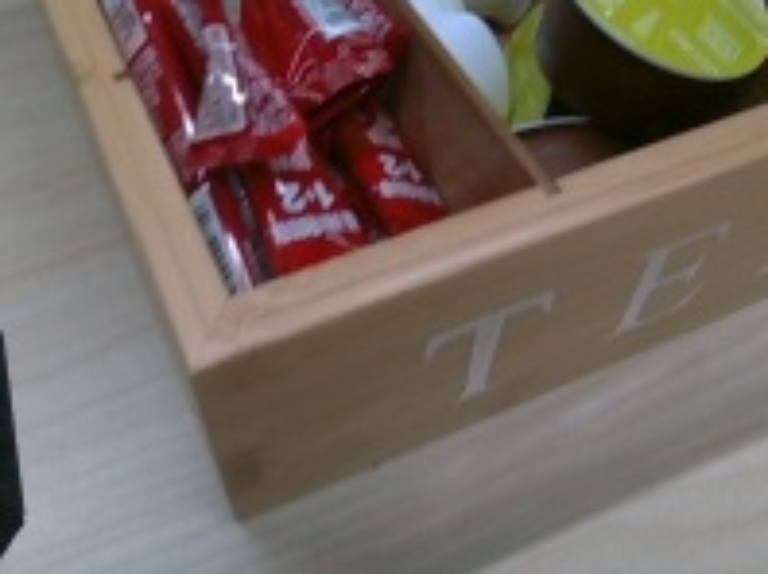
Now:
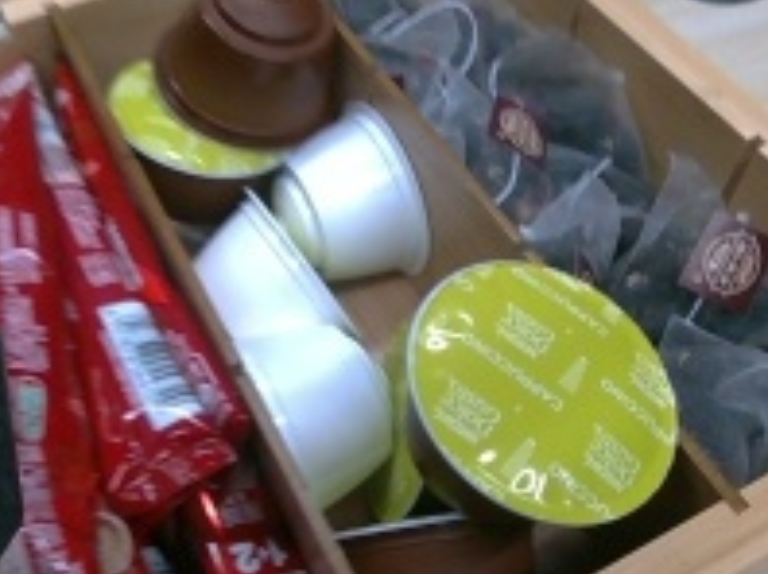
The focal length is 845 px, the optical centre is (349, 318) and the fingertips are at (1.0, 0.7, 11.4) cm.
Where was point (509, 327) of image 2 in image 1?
out of view
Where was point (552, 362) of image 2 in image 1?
out of view
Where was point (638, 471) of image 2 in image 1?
[739, 53]
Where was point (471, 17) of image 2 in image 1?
out of view
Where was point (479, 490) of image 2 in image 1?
[613, 39]
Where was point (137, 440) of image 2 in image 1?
[310, 47]
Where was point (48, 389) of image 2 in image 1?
out of view
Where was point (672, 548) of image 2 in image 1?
out of view
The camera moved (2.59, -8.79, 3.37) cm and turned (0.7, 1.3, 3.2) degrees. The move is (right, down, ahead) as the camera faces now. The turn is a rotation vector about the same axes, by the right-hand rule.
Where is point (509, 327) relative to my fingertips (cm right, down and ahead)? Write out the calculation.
Same point in image 1: out of view, so can't triangulate
Depth ≈ 15.9 cm
Right of the camera = (x − centre x) × depth ÷ focal length = (509 − 349) × 15.9 ÷ 845 = 3.0 cm
Down from the camera = (y − centre y) × depth ÷ focal length = (327 − 318) × 15.9 ÷ 845 = 0.2 cm
Offset = (right, down, depth) − fingertips = (3.0, 0.2, 15.9) − (1.0, 0.7, 11.4) = (2.0, -0.5, 4.5) cm
Would closing now pinch that exact spot? no
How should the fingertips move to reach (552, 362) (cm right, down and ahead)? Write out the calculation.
Same point in image 1: out of view, so can't triangulate
Depth ≈ 15.7 cm
Right of the camera = (x − centre x) × depth ÷ focal length = (552 − 349) × 15.7 ÷ 845 = 3.8 cm
Down from the camera = (y − centre y) × depth ÷ focal length = (362 − 318) × 15.7 ÷ 845 = 0.8 cm
Offset = (right, down, depth) − fingertips = (3.8, 0.8, 15.7) − (1.0, 0.7, 11.4) = (2.8, 0.1, 4.3) cm
Would closing now pinch that exact spot? no
